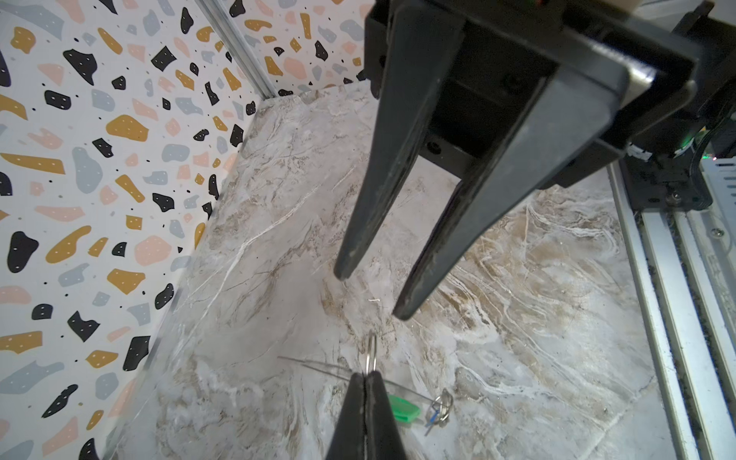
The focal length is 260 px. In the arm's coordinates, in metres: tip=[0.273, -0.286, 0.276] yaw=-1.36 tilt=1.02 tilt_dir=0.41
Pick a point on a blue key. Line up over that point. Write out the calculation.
Blue key: at (433, 418)
Spot straight below the gripper: (427, 399)
Error right in the picture ≈ 0.004 m
Error up in the picture ≈ -0.018 m
Picture right, in the arm's axes = (cos(yaw), sin(yaw)) = (cos(-1.36), sin(-1.36)) = (0.209, -0.978)
Picture up, in the arm's axes = (-sin(yaw), cos(yaw)) = (0.978, 0.209)
Move = error right × picture right + error up × picture up = 0.004 × (0.209, -0.978) + (-0.018) × (0.978, 0.209) = (-0.017, -0.008) m
Goal = tip + move = (0.273, -0.286) + (-0.017, -0.008) = (0.256, -0.294) m
Length of the move = √((-0.017)² + (-0.008)²) = 0.019 m
Lined up already (within 0.02 m)? 0.019 < 0.02, so yes
